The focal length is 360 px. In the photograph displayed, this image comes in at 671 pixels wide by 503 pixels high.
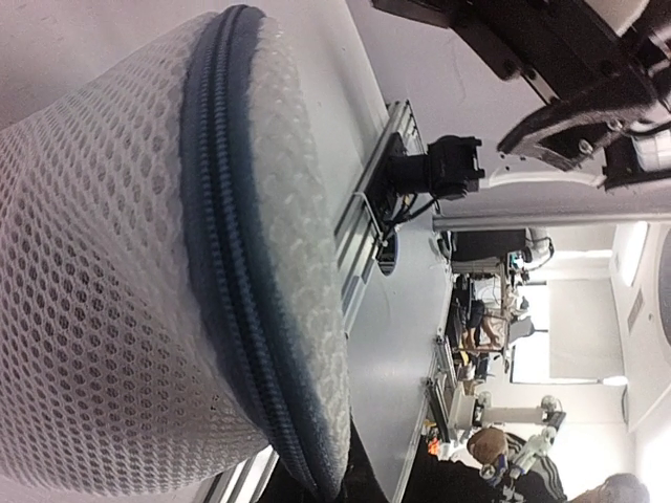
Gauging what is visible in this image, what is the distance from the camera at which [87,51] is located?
0.17 m

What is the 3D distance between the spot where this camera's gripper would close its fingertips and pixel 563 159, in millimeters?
165

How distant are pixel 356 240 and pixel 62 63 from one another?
382 mm

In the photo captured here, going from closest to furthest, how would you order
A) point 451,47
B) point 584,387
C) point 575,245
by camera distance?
point 451,47 → point 584,387 → point 575,245

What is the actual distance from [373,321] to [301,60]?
1.210 feet

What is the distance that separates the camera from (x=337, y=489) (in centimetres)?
6.3

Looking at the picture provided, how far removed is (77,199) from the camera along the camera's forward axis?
62 millimetres

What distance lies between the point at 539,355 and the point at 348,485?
5.12 metres

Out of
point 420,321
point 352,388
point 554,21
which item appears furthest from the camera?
point 420,321

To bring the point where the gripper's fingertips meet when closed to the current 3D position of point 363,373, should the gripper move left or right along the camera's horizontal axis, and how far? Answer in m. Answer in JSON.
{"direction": "right", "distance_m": 0.052}

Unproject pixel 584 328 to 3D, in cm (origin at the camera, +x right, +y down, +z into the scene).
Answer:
(361.5, 115.5, 404.1)

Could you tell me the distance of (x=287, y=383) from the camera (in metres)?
0.05

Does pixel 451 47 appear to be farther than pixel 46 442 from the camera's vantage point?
Yes

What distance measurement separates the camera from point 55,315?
0.225 ft

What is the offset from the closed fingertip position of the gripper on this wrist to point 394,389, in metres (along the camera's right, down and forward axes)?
(0.122, 0.202, 0.504)

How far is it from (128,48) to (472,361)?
3.99 m

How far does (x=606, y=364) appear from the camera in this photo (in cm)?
372.7

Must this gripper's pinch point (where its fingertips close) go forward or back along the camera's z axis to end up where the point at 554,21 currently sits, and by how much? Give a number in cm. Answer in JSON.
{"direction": "forward", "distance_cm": 3.8}

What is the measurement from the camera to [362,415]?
19.02 inches

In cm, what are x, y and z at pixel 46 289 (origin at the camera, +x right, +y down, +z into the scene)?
(-6.7, 1.0, 6.7)

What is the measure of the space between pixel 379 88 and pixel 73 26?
528 mm

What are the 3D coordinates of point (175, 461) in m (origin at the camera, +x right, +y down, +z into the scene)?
(-0.042, 0.060, 0.081)

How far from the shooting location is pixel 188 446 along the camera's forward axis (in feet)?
0.26

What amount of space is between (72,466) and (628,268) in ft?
18.16

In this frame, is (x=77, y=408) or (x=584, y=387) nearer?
(x=77, y=408)

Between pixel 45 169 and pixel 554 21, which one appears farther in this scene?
pixel 554 21

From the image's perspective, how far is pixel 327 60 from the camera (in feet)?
1.44
